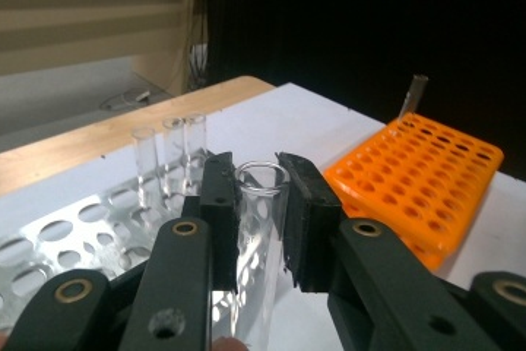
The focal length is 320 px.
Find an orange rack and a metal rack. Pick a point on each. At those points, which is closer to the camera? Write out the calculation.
Orange rack: pixel (425, 176), depth ≈ 32.4 cm
Metal rack: pixel (24, 256), depth ≈ 17.1 cm
Comparison: 17.1 < 32.4
Answer: metal rack
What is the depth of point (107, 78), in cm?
216.3
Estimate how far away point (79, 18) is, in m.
1.36
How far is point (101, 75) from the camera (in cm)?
219.6
